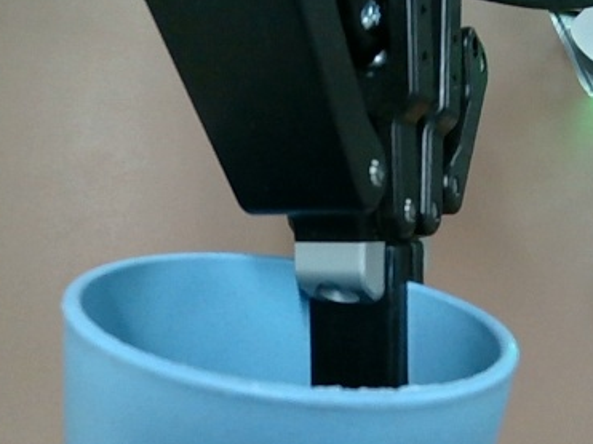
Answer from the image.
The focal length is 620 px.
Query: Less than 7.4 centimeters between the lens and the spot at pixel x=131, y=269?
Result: No
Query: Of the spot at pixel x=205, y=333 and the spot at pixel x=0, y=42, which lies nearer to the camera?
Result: spot at pixel x=205, y=333
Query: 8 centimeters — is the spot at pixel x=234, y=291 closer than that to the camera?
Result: No
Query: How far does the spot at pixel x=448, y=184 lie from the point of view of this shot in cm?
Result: 16.2
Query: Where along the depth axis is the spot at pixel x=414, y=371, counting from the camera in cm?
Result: 13.6
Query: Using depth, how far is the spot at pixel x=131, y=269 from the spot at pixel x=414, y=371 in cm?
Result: 6.5
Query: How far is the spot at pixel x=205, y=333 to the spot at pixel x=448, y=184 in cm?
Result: 7.4
